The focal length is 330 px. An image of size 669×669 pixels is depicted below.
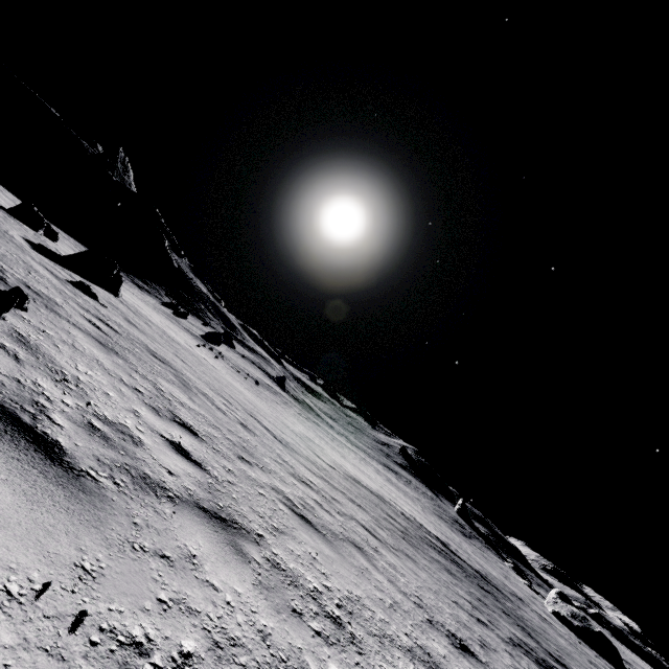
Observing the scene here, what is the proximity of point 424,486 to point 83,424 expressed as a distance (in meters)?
77.7

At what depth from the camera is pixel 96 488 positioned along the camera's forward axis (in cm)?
221

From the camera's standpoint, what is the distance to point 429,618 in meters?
5.54

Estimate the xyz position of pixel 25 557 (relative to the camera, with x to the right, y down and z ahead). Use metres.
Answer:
(-1.34, 0.97, 1.45)

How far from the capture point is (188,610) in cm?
187

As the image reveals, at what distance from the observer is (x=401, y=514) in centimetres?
1767

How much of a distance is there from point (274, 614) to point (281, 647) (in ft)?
0.93

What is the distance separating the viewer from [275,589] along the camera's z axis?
2771mm

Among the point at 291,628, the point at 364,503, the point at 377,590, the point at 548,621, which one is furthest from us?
the point at 548,621

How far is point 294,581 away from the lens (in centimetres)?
314

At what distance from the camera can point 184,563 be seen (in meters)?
2.20

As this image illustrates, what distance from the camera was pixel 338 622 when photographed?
3.07 m

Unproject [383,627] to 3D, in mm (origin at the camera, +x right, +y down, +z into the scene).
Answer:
(544, 3284, 3746)

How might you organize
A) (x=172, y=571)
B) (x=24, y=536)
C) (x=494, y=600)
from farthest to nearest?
(x=494, y=600)
(x=172, y=571)
(x=24, y=536)

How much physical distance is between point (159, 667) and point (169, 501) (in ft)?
4.71

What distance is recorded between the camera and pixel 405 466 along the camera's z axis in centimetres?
7781

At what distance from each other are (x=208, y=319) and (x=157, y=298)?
593 inches

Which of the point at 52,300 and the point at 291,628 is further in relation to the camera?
the point at 52,300

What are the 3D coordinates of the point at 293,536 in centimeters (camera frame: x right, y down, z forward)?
(-52, 254, 420)

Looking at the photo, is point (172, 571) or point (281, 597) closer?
point (172, 571)

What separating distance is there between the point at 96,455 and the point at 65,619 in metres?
1.44

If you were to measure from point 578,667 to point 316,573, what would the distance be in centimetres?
1864

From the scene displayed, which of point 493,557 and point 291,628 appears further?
point 493,557
